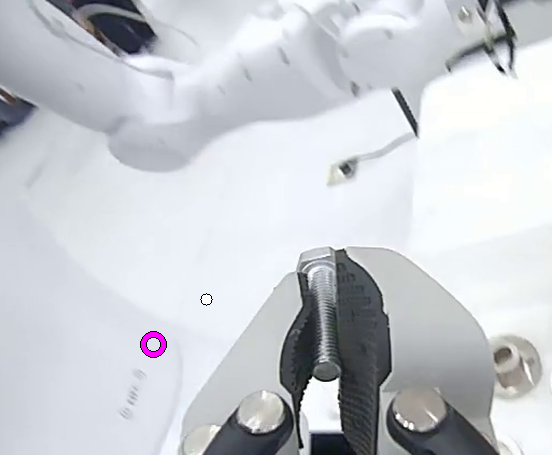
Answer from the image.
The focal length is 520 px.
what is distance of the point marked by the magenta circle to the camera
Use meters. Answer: 0.44 m
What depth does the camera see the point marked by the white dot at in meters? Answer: 1.95 m
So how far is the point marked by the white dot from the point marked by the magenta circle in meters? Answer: 1.52 m
